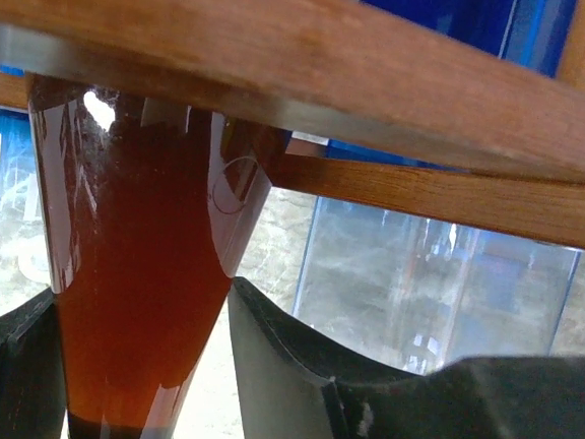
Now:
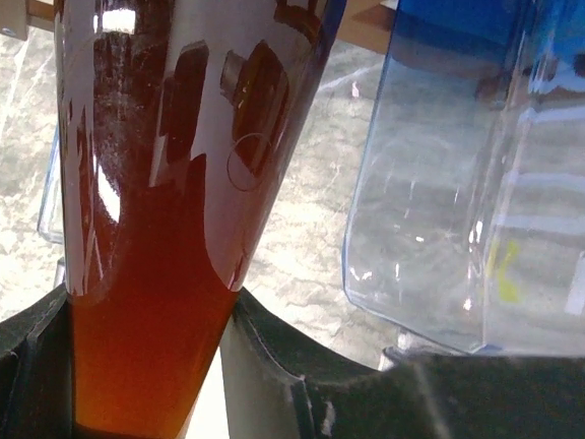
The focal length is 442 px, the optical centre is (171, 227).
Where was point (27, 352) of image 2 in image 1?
on the gripper
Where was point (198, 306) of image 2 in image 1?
moved
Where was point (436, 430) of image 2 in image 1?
on the gripper
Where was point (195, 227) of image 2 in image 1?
moved
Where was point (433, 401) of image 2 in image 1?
on the gripper
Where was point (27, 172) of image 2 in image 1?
out of view
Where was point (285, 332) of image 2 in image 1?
on the gripper
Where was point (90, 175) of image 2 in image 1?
moved
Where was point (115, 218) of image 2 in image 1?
moved
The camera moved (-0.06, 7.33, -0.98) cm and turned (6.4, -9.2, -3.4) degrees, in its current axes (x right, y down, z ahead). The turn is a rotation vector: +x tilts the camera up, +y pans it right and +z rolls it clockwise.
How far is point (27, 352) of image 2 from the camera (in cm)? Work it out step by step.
Match in image 1: it moves with the camera, so can't triangulate
Depth ≈ 8.2 cm
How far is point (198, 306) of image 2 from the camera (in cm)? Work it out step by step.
Match in image 1: it moved, so can't triangulate
Depth ≈ 10.0 cm
